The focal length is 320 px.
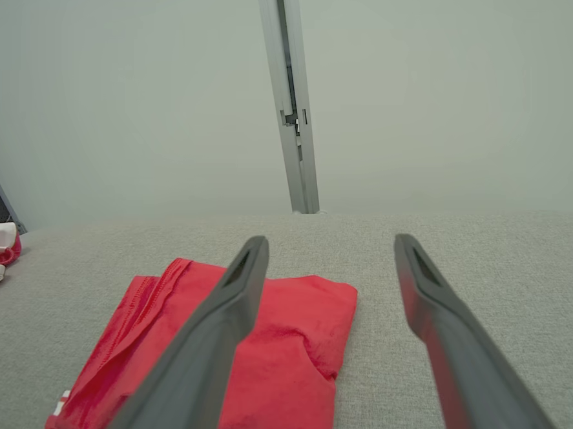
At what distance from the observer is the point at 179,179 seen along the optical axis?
0.914 meters

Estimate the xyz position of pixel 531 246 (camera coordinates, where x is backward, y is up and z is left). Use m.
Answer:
(-0.353, -0.039, -0.295)

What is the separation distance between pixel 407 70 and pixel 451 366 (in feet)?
2.335

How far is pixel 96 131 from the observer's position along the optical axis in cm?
91.5

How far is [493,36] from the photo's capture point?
1.914ft

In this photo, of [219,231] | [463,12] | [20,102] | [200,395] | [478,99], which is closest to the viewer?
[200,395]

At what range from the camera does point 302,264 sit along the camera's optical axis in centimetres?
37.9

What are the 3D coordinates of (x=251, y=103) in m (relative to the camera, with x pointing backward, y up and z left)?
(-0.770, 0.263, 0.080)

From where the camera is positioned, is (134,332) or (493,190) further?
(493,190)

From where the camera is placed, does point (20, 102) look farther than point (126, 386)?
Yes

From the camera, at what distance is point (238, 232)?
0.494 meters

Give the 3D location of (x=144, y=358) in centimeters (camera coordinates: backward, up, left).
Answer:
(-24.6, -10.7, 10.5)

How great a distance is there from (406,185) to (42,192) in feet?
3.600

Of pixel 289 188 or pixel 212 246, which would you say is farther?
pixel 289 188

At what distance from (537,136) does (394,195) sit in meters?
0.331

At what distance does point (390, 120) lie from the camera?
701 millimetres

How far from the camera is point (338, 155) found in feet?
2.514

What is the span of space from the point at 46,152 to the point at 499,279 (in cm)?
117.0

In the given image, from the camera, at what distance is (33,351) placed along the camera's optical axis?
1.071 feet

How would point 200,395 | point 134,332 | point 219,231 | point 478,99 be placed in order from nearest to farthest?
1. point 200,395
2. point 134,332
3. point 219,231
4. point 478,99

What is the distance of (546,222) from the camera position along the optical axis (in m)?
0.406

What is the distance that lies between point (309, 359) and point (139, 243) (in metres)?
0.375

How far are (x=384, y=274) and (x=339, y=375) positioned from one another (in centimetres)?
13.2
